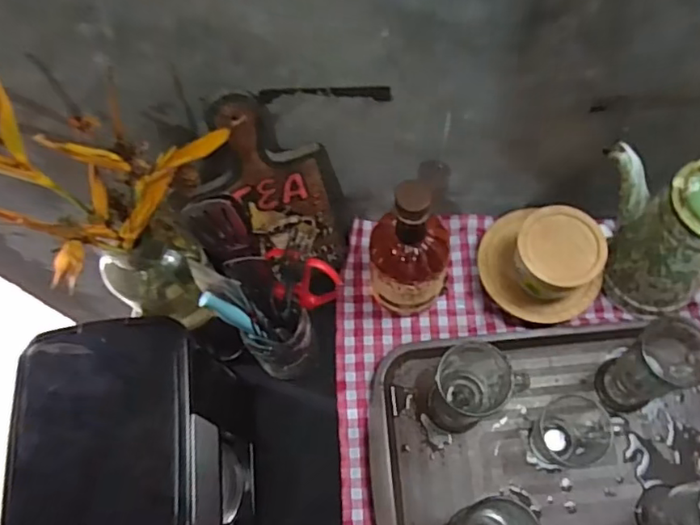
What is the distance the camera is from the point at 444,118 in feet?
1.858

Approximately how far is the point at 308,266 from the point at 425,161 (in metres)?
0.214

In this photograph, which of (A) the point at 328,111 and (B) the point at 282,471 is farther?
(B) the point at 282,471

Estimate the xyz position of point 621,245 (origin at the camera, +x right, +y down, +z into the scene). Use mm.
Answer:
(325, -20, 646)

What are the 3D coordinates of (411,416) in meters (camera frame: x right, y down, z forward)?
(0.074, 0.185, 0.657)

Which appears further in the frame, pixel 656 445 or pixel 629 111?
pixel 656 445

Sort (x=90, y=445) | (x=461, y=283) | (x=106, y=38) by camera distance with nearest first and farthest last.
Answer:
1. (x=90, y=445)
2. (x=106, y=38)
3. (x=461, y=283)

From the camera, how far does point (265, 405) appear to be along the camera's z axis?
0.661 metres

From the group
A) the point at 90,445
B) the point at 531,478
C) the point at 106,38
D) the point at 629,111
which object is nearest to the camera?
the point at 90,445

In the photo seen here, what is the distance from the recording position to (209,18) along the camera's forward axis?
1.491ft

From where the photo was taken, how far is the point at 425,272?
0.593 metres

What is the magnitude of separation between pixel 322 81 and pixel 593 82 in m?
0.255

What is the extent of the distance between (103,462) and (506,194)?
53.3 centimetres

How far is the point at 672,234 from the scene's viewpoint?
1.838ft

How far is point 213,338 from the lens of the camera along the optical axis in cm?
70.8

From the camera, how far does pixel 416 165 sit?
2.113 ft

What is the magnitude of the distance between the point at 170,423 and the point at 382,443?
0.916 feet

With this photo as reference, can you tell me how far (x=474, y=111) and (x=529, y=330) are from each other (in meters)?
0.280

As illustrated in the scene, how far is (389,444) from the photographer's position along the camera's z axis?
2.077 feet

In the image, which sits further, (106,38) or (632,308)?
(632,308)

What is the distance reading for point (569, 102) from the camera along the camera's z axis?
1.786 ft

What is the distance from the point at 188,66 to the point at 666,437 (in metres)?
0.647

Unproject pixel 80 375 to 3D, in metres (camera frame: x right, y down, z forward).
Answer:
(-0.210, 0.089, 0.447)
